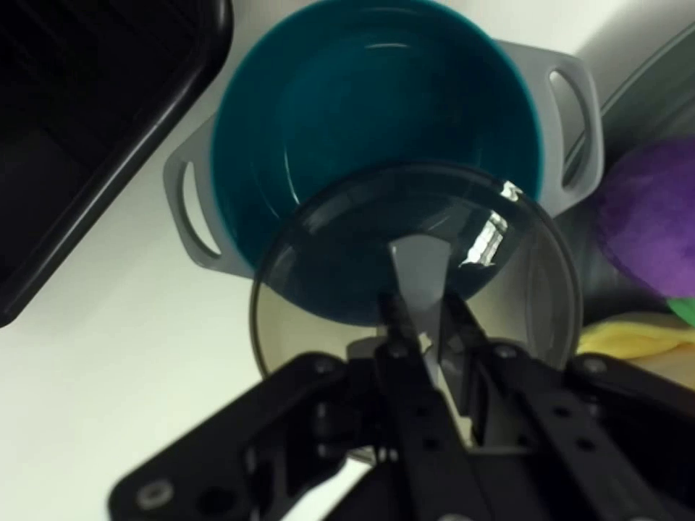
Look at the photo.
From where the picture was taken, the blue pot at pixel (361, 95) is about 0.229 m away.
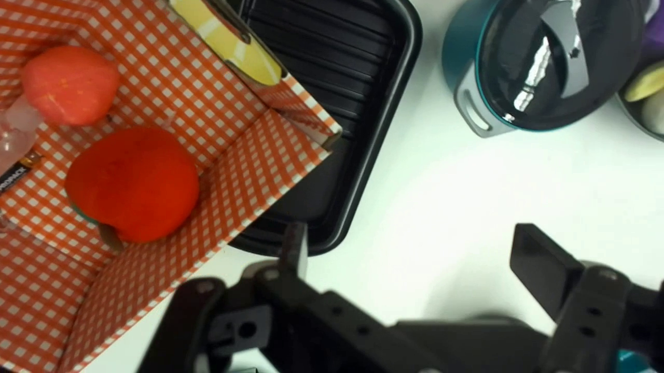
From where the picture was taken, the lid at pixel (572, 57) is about 0.254 m away.
